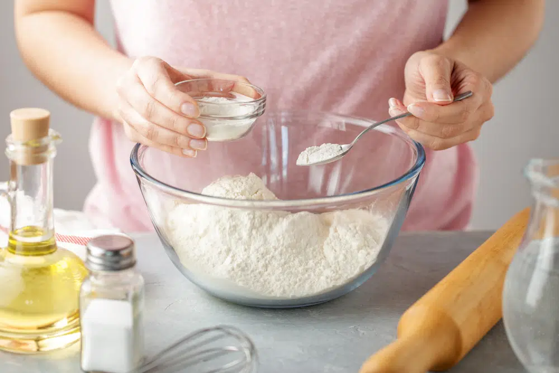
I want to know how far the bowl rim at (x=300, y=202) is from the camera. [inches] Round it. 30 in
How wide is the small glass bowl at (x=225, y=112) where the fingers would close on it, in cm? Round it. 8 cm
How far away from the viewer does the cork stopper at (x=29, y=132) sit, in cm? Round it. 72 cm
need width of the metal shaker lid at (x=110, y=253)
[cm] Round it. 3 cm
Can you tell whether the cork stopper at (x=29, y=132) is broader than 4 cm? No
